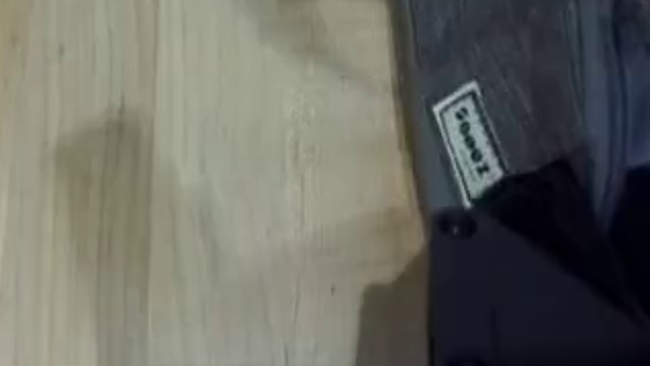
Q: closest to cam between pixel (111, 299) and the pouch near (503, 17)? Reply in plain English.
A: It's the pouch near (503, 17).
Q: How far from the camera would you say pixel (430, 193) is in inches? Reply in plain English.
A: Looks like 10 inches.
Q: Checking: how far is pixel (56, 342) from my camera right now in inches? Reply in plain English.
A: It's about 10 inches away.
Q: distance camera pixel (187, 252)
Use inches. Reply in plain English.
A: About 10 inches from the camera.
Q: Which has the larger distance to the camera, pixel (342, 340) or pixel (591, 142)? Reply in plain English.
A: It would be pixel (342, 340).
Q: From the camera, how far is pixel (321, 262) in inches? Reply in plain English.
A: 10 inches from the camera.
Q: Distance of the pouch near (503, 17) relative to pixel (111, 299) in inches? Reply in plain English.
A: Around 6 inches, point to point.
